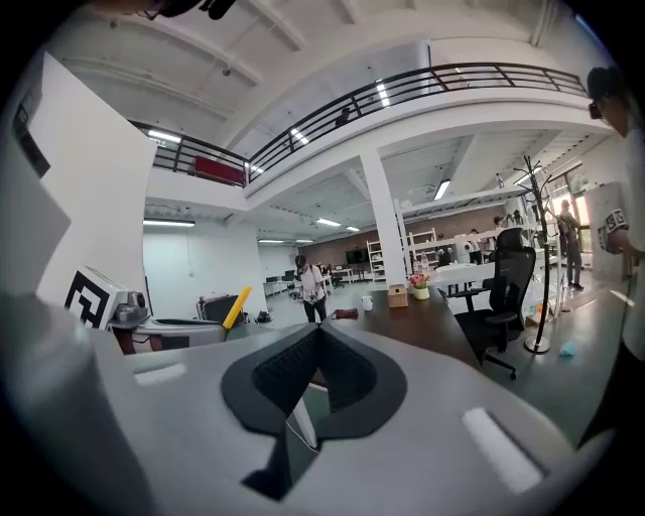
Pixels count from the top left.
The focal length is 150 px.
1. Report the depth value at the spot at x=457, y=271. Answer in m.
1.460 m
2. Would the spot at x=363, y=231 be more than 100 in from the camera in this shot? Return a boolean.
True
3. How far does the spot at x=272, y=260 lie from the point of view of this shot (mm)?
5342 mm
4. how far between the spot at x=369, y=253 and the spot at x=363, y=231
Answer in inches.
32.3 in
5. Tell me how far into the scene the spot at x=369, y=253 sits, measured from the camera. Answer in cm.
518.6 cm
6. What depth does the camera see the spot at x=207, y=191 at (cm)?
209.6 cm
